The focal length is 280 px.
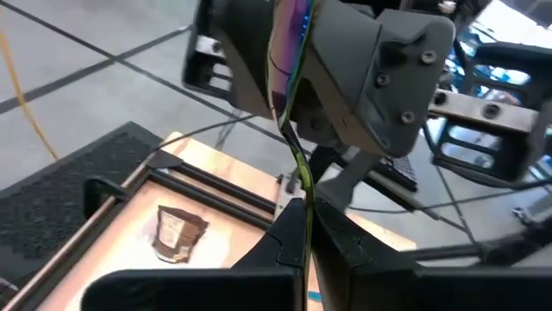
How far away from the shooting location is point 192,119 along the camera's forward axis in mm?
2210

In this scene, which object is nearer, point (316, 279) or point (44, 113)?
point (316, 279)

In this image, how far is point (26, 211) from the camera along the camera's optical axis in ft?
2.258

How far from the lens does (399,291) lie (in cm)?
4.0

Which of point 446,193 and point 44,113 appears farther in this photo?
point 446,193

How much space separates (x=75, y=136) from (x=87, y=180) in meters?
1.432

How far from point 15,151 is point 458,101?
1913 millimetres

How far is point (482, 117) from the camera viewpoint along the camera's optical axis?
0.123m

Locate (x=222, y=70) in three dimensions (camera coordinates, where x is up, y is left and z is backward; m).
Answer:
(0.057, 0.037, -0.182)

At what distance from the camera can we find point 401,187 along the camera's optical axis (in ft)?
2.853

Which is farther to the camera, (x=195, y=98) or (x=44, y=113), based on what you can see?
(x=195, y=98)

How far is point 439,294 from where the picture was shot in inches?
1.40

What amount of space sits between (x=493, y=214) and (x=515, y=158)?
4.028 m

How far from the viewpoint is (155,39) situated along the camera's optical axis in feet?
9.564

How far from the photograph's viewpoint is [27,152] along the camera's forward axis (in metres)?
1.429

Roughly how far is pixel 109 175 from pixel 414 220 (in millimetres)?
2392

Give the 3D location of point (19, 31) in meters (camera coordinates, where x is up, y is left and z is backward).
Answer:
(0.965, 1.972, -2.112)
